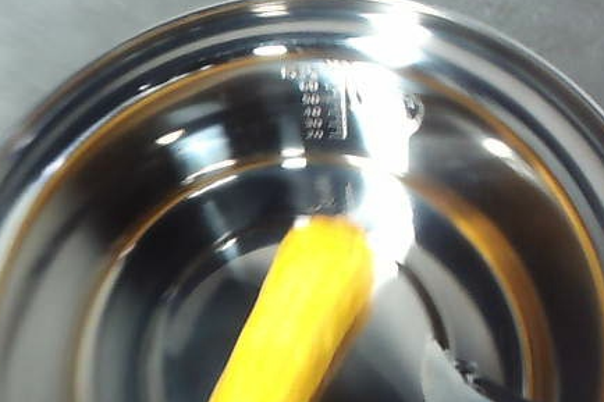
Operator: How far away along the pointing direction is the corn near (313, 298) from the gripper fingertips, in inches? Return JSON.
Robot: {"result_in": 3.7}
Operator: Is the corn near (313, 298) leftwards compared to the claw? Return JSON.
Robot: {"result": false}
